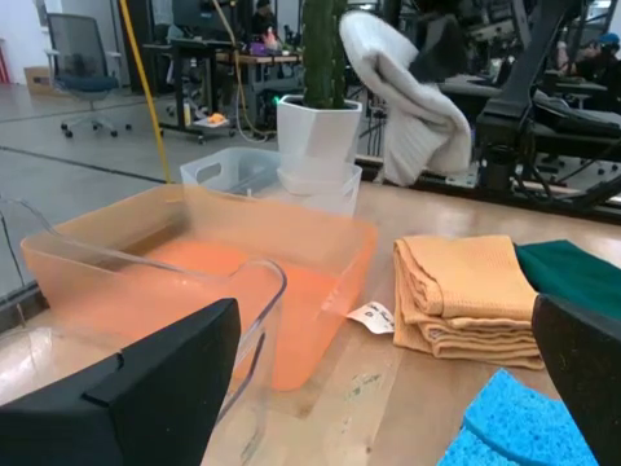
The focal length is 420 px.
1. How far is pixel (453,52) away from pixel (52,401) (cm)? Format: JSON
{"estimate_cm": 44.6}
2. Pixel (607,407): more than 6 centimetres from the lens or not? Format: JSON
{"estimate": true}
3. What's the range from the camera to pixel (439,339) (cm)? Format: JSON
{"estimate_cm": 33.8}
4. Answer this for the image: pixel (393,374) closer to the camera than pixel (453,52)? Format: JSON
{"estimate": true}
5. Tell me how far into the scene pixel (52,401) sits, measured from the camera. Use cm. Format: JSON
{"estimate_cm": 6.1}
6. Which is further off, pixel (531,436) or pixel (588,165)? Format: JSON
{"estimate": "pixel (588,165)"}
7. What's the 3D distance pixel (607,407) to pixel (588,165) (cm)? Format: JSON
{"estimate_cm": 116.0}
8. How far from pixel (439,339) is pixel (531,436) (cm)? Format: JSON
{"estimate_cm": 10.6}
